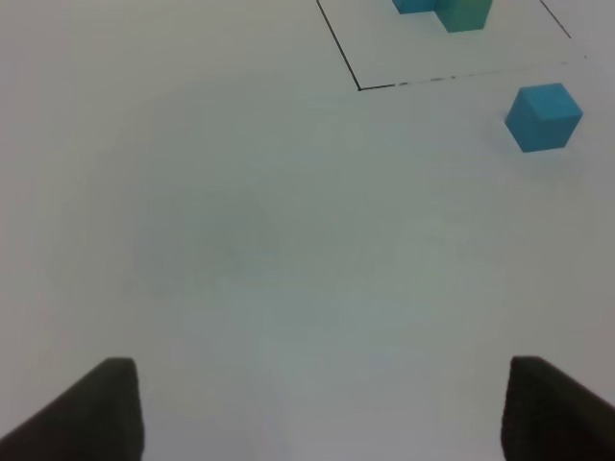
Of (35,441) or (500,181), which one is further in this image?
(500,181)

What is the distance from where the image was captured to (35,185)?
1.414 ft

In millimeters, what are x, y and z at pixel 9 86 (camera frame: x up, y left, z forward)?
(124, 256, 497)

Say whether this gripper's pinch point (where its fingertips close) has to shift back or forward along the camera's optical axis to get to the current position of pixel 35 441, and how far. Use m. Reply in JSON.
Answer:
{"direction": "back", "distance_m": 0.031}

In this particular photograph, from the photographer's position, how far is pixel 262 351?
36.3 cm

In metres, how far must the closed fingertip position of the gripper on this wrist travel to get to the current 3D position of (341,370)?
0.242

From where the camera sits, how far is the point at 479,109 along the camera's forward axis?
1.719 feet

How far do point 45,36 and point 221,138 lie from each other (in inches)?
8.34

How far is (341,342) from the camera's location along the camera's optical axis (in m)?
0.371

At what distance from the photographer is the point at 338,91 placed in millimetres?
525

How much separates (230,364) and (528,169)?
0.956ft

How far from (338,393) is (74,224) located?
218mm

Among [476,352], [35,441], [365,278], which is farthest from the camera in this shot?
[365,278]

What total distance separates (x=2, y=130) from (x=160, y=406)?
272 mm

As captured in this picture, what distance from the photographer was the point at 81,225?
0.412m

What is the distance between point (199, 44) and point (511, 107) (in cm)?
29.1

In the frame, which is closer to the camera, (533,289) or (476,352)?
(476,352)

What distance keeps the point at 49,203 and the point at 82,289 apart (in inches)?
3.22

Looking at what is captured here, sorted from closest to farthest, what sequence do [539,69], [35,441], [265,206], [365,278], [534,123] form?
[35,441] < [365,278] < [265,206] < [534,123] < [539,69]

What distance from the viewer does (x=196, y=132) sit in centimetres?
48.0

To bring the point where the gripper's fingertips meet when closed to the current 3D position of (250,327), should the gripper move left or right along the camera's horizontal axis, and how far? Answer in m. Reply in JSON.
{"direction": "left", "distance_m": 0.043}

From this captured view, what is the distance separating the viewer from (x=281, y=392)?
34.8 cm

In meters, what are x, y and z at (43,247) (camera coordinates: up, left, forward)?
(-0.009, 0.182, 0.398)

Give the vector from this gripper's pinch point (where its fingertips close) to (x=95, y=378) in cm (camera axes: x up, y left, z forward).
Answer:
(0.3, 4.4, -1.3)

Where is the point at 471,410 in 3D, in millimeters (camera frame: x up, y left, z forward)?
(-105, -95, 350)

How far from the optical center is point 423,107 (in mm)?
520

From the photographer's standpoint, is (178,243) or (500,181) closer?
(178,243)
